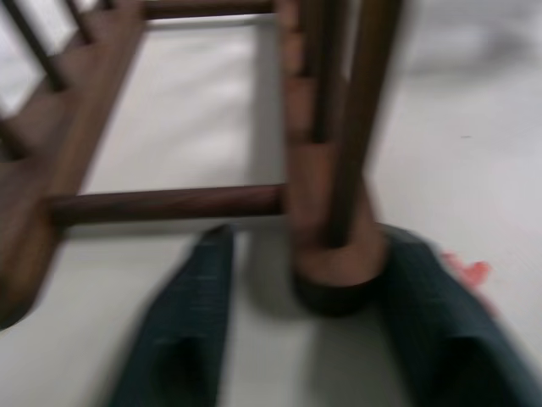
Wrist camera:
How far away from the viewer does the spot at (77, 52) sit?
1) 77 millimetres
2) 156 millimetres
2

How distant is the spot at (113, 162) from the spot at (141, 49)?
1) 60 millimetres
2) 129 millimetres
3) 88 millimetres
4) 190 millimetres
3

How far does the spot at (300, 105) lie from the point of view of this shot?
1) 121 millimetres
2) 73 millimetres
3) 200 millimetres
1

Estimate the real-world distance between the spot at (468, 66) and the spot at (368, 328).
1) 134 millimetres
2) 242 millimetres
1

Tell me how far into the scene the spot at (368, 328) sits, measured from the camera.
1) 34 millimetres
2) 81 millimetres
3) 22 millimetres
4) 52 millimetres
2

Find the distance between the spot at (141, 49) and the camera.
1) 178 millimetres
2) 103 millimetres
1

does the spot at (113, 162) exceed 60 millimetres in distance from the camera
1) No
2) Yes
2

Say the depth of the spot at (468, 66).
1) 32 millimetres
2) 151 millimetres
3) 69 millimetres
2

